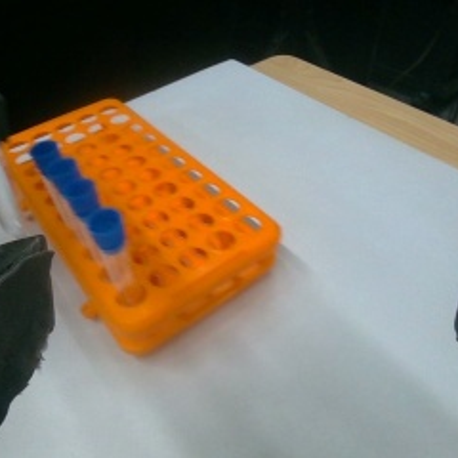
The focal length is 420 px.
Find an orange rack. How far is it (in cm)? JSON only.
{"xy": [201, 233], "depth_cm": 27.3}
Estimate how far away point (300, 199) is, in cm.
35.9
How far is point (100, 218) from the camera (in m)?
0.189
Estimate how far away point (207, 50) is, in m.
1.360
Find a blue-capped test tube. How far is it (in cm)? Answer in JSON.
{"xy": [105, 226], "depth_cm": 18.7}
